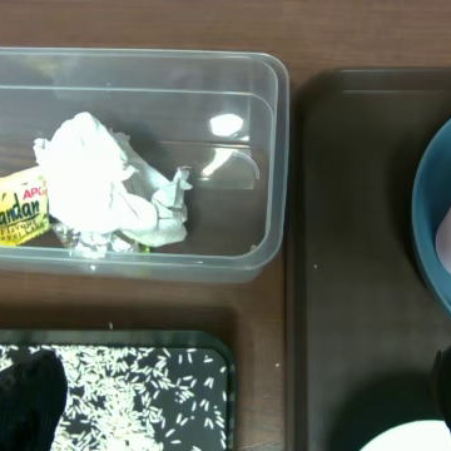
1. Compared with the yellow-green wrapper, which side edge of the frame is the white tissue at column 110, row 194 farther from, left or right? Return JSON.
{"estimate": "left"}
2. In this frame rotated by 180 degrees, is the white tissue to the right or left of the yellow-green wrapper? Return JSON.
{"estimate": "left"}
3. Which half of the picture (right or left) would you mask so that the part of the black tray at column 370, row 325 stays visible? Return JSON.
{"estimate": "left"}
